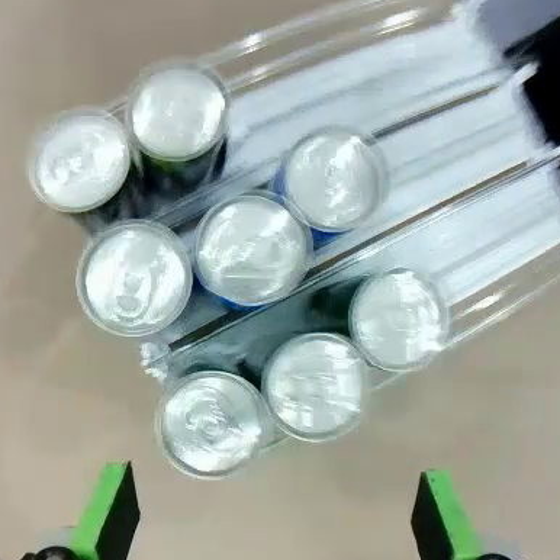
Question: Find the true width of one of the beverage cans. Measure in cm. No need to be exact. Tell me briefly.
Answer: Looks like 6 centimeters.

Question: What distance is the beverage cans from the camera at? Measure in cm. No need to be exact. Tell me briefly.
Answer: Estimated at 23 centimeters.

